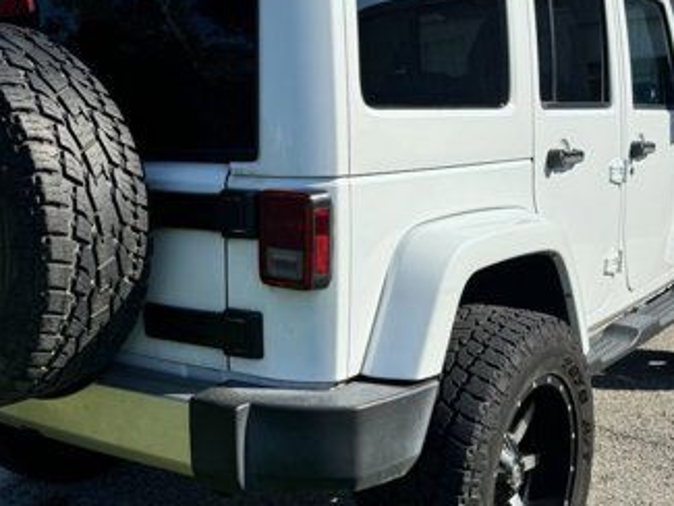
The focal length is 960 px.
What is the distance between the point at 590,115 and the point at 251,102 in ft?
5.23

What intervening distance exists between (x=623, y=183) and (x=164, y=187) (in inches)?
81.7

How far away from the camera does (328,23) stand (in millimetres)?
2230

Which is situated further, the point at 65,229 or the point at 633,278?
the point at 633,278

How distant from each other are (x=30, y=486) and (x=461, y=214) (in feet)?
6.90

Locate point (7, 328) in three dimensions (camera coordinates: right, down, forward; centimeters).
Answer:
(-73, 17, 210)

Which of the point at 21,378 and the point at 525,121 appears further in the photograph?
the point at 525,121

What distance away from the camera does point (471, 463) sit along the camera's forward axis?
239cm

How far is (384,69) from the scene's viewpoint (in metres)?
2.42

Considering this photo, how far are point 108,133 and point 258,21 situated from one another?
0.44 metres

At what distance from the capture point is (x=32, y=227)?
2042 millimetres

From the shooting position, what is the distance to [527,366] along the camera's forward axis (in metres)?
2.56

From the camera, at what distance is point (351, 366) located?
90.6 inches

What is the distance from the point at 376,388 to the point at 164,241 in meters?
0.65

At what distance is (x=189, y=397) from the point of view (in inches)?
89.1

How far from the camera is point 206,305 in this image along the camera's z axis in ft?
7.78

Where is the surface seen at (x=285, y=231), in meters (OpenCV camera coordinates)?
(-0.12, -0.05, 2.22)

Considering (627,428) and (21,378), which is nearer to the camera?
(21,378)

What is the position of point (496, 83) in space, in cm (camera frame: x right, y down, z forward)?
(47, -50, 286)

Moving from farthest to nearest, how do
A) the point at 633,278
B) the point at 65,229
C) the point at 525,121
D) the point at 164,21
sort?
the point at 633,278 > the point at 525,121 > the point at 164,21 > the point at 65,229

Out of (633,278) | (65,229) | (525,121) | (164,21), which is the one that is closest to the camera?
(65,229)

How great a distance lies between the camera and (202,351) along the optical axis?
2403 millimetres

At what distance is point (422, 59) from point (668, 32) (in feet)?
8.40
